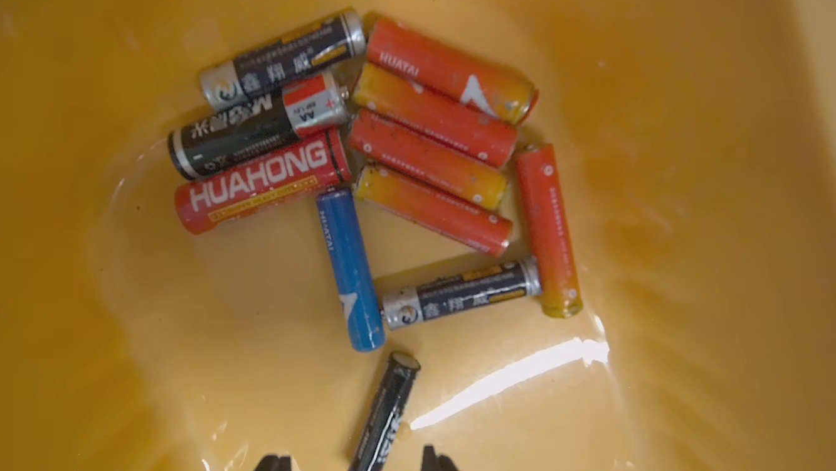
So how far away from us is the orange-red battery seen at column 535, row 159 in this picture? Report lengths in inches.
Roughly 4.2 inches

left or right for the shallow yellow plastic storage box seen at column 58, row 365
Left

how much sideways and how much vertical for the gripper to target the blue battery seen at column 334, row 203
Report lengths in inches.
Left 0.3 inches and up 1.7 inches

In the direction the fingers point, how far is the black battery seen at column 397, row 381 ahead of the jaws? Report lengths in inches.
Roughly 1.1 inches

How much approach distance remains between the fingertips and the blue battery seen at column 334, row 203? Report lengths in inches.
Roughly 1.6 inches

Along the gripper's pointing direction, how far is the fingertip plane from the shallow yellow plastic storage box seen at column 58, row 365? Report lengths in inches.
Roughly 0.8 inches

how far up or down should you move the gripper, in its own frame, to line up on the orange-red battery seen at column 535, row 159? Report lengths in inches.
Up 2.1 inches

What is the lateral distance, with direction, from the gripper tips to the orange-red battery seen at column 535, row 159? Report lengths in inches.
Right 1.7 inches

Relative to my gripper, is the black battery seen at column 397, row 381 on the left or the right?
Right

